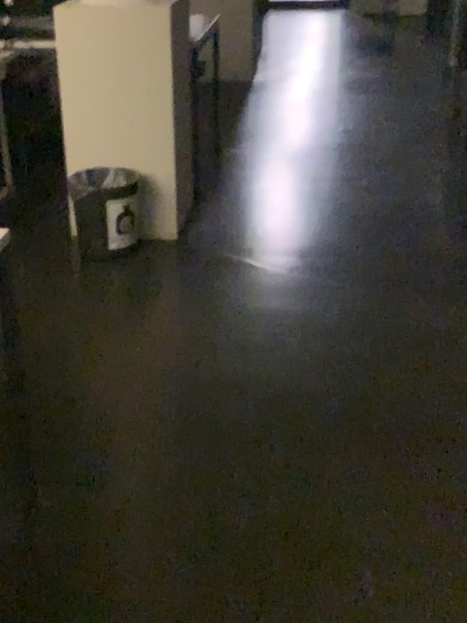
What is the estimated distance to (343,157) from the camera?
5.02m

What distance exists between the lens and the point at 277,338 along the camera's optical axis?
316cm

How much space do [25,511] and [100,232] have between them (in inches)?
67.6

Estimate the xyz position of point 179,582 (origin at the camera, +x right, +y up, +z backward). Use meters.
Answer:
(-0.12, -0.60, -2.10)

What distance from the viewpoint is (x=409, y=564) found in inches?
85.3

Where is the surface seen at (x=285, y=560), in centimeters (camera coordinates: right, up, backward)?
(12, -56, -217)

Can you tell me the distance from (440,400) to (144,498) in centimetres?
95

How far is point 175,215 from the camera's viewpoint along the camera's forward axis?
3976 mm

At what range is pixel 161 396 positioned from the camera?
112 inches

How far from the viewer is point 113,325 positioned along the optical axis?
10.7 feet

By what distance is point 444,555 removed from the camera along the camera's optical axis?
2.19 metres

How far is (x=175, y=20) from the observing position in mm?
4068

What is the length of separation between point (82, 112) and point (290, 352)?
1458mm

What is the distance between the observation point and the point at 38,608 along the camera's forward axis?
6.61ft

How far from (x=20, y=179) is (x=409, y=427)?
2.73m

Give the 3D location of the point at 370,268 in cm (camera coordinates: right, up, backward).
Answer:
(52, 17, -368)
